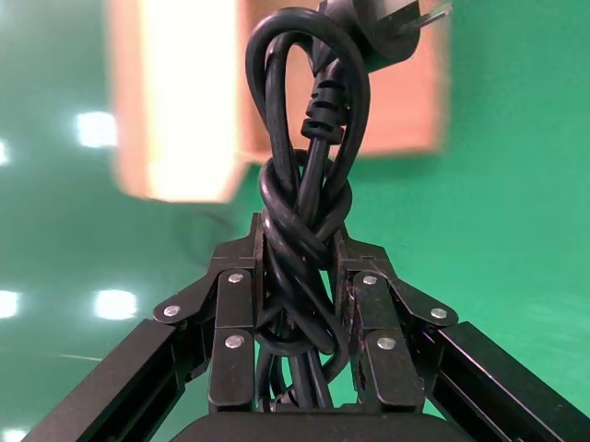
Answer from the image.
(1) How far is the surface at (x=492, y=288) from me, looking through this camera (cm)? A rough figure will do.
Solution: Depth: 39 cm.
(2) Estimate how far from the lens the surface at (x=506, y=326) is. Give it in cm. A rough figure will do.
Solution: 39 cm or so.
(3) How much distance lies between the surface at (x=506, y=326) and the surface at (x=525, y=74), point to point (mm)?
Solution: About 238 mm.
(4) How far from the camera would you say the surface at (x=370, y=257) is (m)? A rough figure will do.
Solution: Maybe 0.14 m.
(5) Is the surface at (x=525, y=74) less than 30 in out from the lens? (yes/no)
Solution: Yes.
